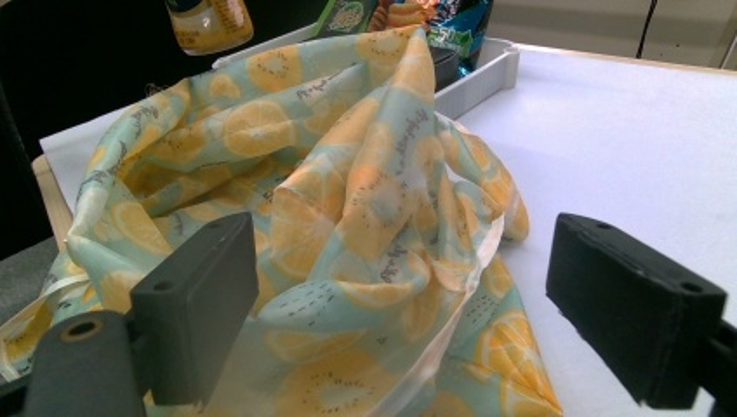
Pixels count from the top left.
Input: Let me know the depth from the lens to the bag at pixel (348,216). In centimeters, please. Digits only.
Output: 12.2
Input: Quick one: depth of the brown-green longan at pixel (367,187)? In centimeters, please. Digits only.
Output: not found
